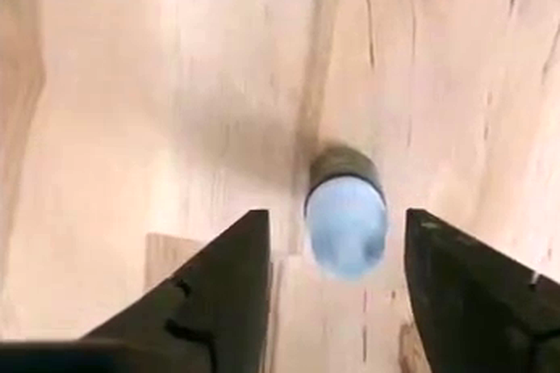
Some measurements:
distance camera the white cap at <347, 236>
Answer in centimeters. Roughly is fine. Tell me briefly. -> About 10 cm.
